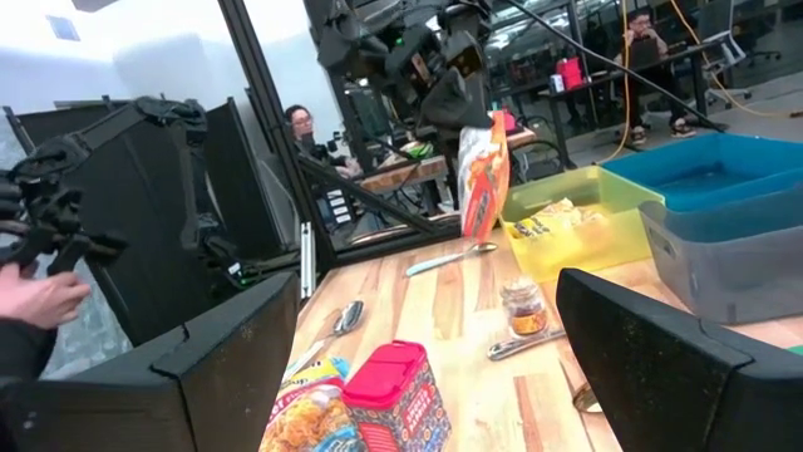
Q1. Which way should the yellow tub near (604,244) slide to get closer to the centre of the photo, left or right?
A1. Left

Q2. Where would you grab the bin near (725,249), its right or left side, to pull it out toward the nearest side edge of the image?
A2. Right

Q3. Which side should I shove the bin near (725,249) from, right or left, so it slides out of the frame across the closer side edge?
A3. Left

